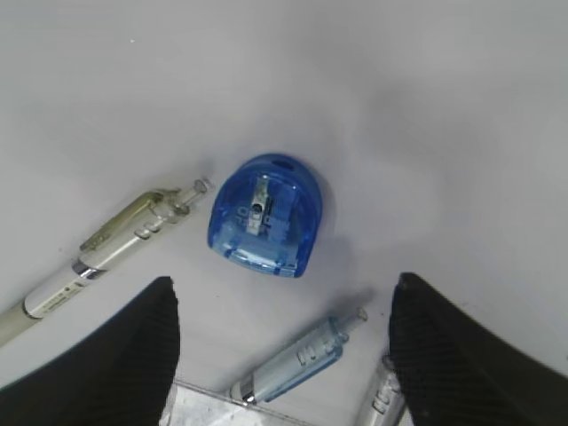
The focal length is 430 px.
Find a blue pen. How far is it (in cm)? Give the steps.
Position in the image: (296, 358)
Endpoints: (288, 343), (312, 375)
Apparent size = sqrt((312 - 288)^2 + (375 - 343)^2) = 40 px
Physical size: about 1.6 cm
Depth = focal length * physical size / apparent size = 430 * 1.6 / 40 = 17.2 cm
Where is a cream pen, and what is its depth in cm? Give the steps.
Position in the image: (107, 257)
Endpoints: (87, 239), (109, 270)
Apparent size = sqrt((109 - 87)^2 + (270 - 239)^2) = 38 px
Physical size: about 1.5 cm
Depth = focal length * physical size / apparent size = 430 * 1.5 / 38 = 17.0 cm
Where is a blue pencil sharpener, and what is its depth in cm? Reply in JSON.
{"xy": [264, 216], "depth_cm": 14.8}
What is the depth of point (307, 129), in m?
0.15
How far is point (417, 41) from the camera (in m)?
0.14
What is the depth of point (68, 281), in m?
0.17
